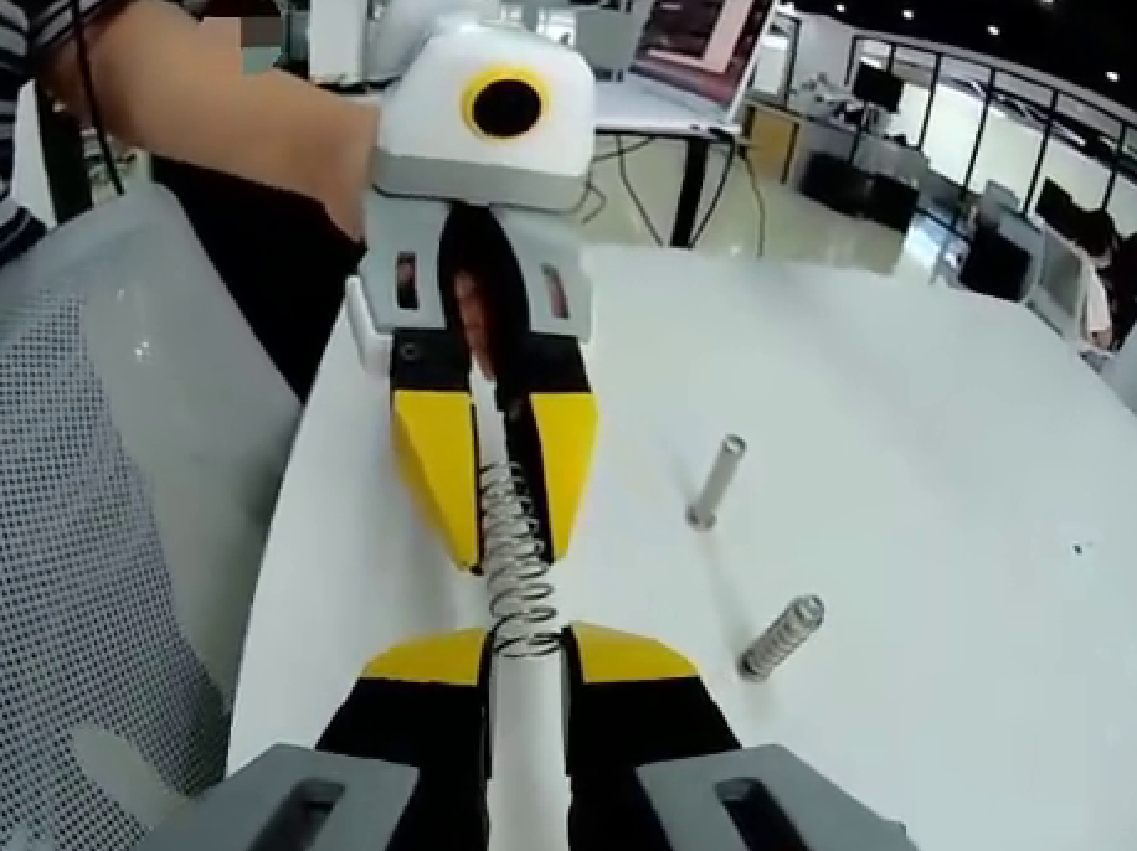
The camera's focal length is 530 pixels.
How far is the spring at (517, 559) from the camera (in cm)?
13.5
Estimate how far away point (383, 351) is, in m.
0.152
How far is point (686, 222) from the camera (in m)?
0.805
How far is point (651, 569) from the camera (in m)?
0.243
